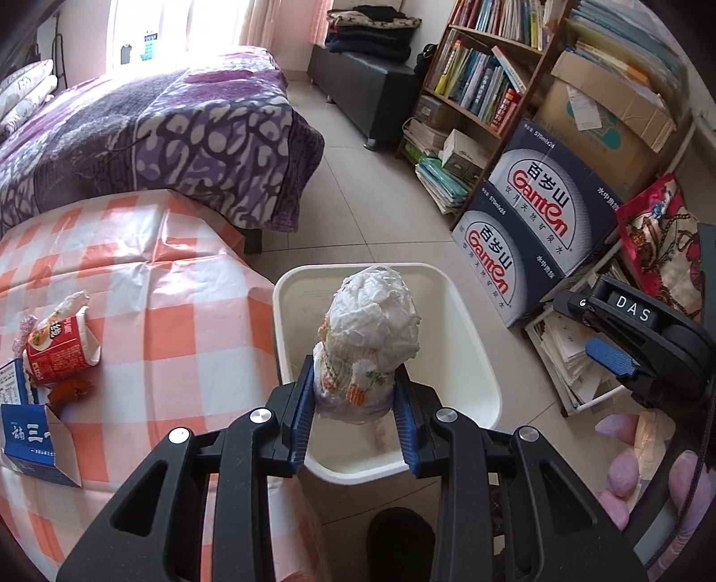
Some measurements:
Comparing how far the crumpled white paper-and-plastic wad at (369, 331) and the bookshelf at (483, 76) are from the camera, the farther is the bookshelf.
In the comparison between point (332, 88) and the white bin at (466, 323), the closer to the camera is the white bin at (466, 323).
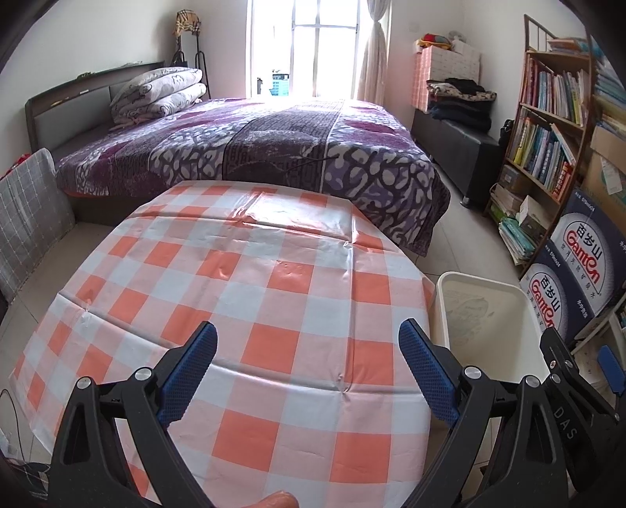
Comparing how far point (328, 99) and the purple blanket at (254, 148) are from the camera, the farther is point (328, 99).
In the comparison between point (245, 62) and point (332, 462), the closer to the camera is point (332, 462).
